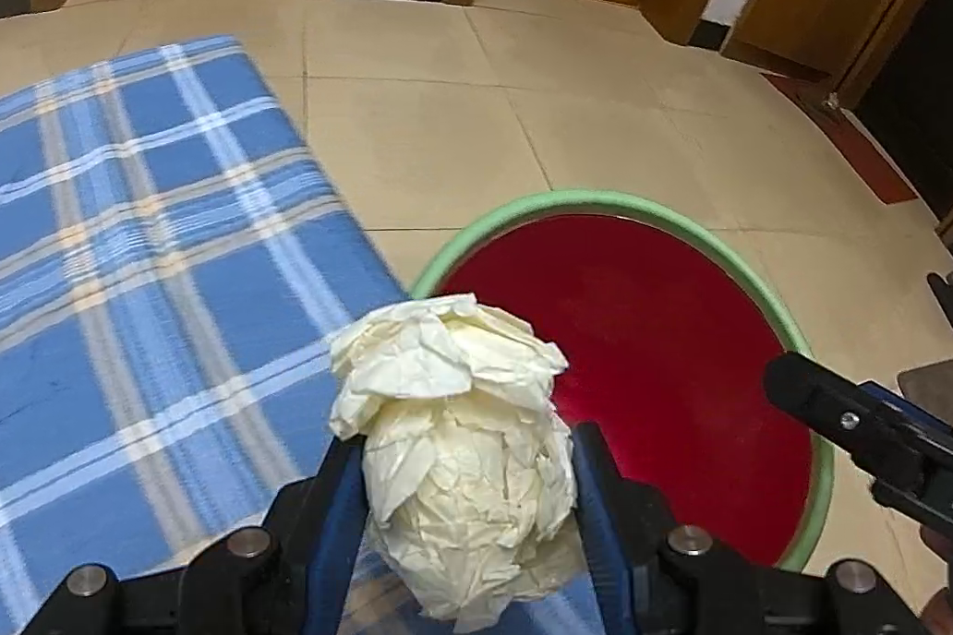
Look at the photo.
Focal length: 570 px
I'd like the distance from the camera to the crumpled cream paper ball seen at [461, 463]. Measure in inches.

3.9in.

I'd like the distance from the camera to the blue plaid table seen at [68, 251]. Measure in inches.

7.8in.

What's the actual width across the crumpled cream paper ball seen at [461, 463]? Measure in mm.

40mm.

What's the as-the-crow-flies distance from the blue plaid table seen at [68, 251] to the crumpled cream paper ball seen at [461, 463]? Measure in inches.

8.1in.

